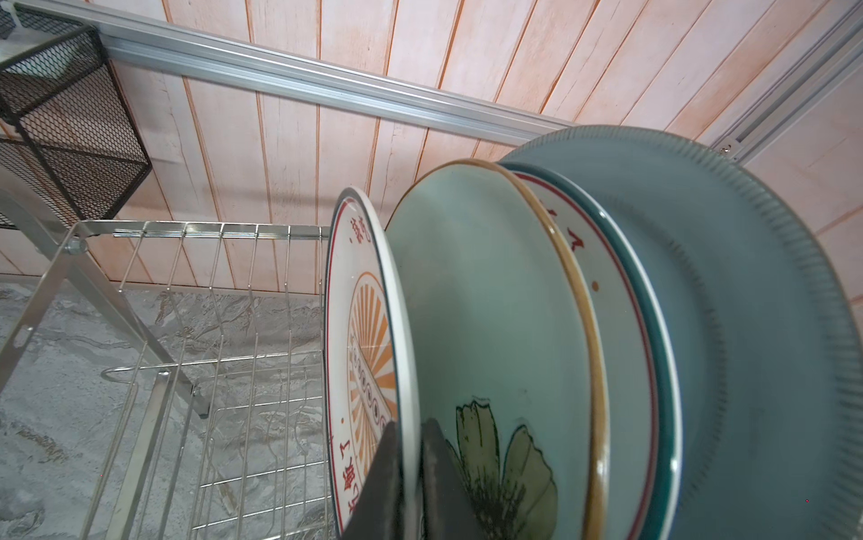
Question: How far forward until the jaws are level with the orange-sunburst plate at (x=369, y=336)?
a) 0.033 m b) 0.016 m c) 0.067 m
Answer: c

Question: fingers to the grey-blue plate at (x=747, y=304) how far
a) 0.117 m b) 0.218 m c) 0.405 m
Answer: a

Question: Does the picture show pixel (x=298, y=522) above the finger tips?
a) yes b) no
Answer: b

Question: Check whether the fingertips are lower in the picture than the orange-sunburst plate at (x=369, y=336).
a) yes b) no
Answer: a

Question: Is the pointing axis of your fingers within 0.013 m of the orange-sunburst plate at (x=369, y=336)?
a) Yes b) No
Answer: b

